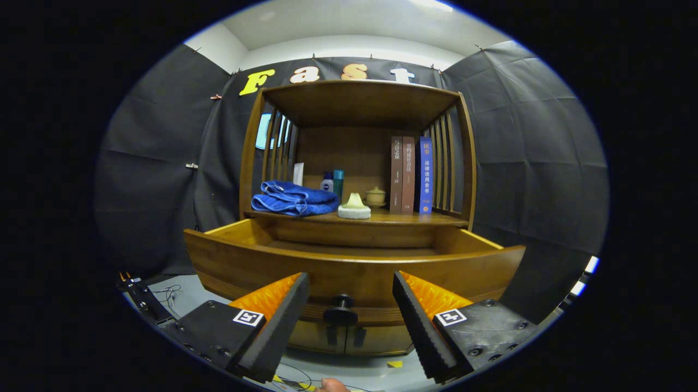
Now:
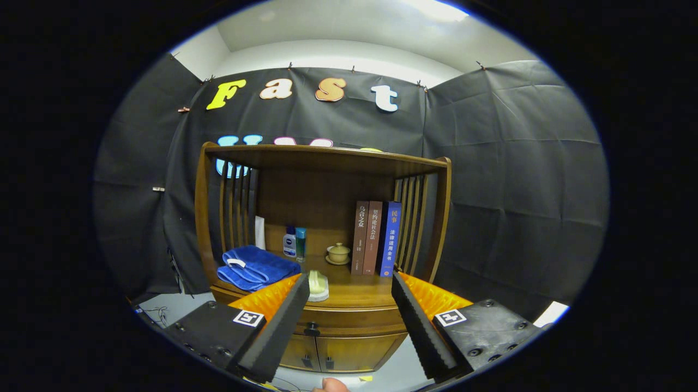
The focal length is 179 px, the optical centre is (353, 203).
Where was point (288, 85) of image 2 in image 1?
[315, 71]
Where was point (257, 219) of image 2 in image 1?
[296, 165]
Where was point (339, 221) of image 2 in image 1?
[375, 167]
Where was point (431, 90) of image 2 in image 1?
[444, 72]
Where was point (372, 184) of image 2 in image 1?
[403, 132]
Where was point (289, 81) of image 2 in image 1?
[315, 68]
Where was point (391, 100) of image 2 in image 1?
[410, 80]
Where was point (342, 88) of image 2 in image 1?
[365, 71]
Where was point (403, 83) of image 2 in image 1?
[418, 67]
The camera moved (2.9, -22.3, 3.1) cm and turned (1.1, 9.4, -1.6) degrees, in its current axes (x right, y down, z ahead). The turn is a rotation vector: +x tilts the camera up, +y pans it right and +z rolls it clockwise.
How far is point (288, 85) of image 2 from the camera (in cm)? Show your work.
Same point in image 1: (315, 71)
Lens distortion: too large to triangulate
Depth ≈ 96.4 cm
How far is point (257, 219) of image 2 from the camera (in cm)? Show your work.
Same point in image 1: (296, 165)
Lens distortion: too large to triangulate
Depth ≈ 56.9 cm
